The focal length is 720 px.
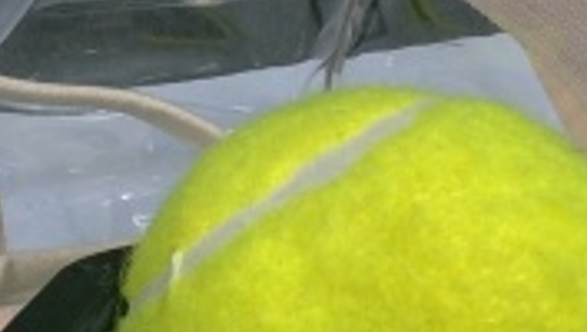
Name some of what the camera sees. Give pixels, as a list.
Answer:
- clear plastic bag (117, 54)

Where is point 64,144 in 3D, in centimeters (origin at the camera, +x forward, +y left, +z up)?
(35.6, 11.0, 1.0)

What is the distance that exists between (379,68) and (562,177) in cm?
34.1

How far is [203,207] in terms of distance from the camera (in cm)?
7.8

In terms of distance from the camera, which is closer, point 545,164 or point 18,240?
point 545,164

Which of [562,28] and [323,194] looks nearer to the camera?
[323,194]

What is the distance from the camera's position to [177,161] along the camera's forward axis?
0.36m

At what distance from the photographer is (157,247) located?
0.08 m

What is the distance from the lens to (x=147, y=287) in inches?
3.07

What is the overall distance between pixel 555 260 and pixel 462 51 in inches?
14.79

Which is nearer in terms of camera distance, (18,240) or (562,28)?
(562,28)

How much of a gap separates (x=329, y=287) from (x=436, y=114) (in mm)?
23

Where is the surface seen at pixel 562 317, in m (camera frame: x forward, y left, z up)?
(0.066, -0.025, -0.014)

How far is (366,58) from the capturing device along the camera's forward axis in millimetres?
413

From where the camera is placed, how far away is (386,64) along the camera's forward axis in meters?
0.41

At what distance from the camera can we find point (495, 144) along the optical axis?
7.6 centimetres

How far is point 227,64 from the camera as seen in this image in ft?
1.28
